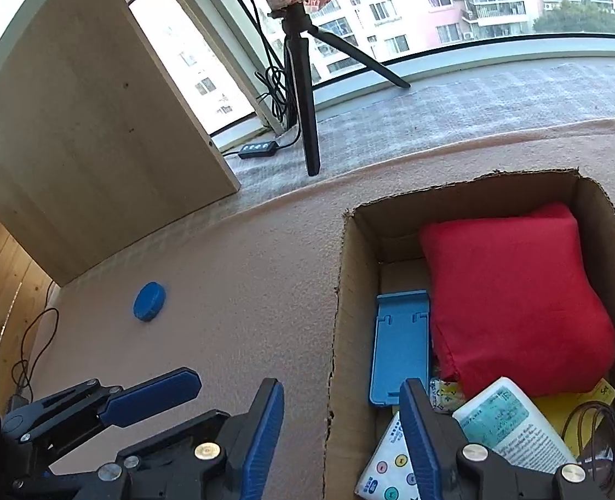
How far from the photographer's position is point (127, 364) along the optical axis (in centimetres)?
34.2

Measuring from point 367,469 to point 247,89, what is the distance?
0.447 metres

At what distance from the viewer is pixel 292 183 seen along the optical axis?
14.96 inches

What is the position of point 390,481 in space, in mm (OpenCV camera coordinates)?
(39, 112, 133)

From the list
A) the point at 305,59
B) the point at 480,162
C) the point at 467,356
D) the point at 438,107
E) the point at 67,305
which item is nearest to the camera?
the point at 467,356

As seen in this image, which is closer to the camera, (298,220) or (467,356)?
(467,356)

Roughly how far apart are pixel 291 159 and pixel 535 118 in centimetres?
29.3

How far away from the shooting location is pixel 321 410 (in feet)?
0.691

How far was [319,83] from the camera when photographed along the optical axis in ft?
1.547

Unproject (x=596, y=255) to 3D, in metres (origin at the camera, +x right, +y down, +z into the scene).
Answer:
(0.175, -0.005, 0.151)

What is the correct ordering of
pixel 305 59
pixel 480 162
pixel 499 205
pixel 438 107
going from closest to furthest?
pixel 499 205, pixel 480 162, pixel 305 59, pixel 438 107

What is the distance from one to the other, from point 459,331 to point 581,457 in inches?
4.24

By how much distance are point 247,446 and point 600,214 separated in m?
0.213

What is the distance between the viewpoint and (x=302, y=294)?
27.8 cm

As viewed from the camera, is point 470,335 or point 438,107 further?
point 438,107

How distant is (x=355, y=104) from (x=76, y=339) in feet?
1.836

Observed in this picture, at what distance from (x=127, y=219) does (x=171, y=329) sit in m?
0.237

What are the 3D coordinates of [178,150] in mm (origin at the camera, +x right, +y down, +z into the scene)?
(-163, -129, 394)

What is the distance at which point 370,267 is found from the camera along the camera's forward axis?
0.756 ft

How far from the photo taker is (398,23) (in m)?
0.390

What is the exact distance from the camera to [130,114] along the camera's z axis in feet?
1.183

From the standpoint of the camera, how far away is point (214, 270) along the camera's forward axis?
1.162ft

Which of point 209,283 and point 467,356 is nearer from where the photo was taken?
point 467,356
